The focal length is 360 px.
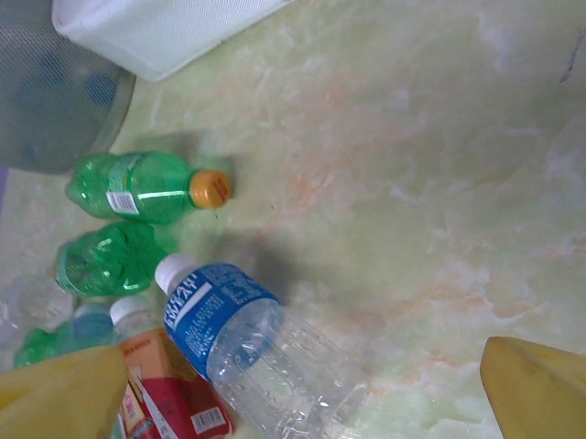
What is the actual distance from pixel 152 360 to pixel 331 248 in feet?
0.484

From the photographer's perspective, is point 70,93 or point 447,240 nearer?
point 447,240

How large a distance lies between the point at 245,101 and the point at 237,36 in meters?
0.069

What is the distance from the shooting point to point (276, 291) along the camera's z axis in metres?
0.253

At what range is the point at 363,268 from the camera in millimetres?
220

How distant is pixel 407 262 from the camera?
8.09 inches

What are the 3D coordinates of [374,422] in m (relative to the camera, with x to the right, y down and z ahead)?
(0.045, 0.116, 0.202)

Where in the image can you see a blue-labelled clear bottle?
(247, 347)

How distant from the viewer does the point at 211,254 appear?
0.295m

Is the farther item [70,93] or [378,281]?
[70,93]

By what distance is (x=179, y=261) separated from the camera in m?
0.249

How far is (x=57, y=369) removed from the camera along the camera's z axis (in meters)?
0.077

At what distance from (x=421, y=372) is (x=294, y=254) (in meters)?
0.107

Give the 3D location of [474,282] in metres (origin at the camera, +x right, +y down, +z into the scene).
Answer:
(0.094, 0.032, 0.185)

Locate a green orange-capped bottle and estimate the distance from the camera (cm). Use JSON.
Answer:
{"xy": [137, 187], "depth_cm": 27.3}

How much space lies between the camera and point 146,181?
10.73 inches

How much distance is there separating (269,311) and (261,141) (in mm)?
137

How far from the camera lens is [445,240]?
0.196 meters
